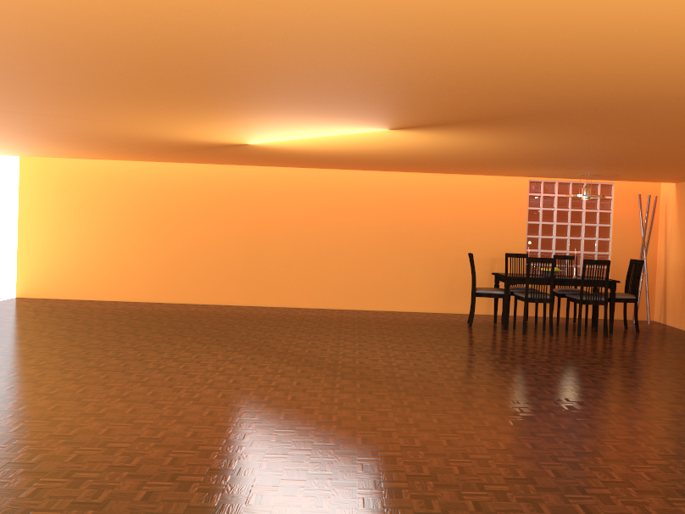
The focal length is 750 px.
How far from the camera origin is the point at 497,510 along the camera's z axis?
9.35 ft

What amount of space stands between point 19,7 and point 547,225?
7.82 metres

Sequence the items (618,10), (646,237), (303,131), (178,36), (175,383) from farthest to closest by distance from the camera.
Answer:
1. (646,237)
2. (303,131)
3. (175,383)
4. (178,36)
5. (618,10)

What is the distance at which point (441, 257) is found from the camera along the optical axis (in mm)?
9388

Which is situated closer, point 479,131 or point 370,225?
point 479,131

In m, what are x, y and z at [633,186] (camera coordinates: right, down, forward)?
(3.66, -0.89, 9.31)

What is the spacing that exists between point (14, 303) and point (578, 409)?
6826 millimetres

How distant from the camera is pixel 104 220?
942 centimetres

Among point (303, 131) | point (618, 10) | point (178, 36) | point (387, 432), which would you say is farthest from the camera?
point (303, 131)

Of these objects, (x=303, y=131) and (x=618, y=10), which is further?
(x=303, y=131)

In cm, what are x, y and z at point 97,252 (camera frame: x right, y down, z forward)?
(-304, -6, 944)

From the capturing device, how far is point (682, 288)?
8608 millimetres

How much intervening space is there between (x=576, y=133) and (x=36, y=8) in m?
3.48

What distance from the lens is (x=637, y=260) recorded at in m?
8.27

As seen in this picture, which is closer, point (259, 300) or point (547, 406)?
point (547, 406)

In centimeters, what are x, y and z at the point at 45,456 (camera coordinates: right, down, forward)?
(-129, 87, 334)

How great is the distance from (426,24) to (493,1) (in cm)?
32

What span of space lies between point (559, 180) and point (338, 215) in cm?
281

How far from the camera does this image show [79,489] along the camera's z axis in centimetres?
295

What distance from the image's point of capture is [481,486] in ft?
10.2

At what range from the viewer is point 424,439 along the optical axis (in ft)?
12.4

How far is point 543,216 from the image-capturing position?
30.7 feet

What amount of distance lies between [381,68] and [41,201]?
7.42m
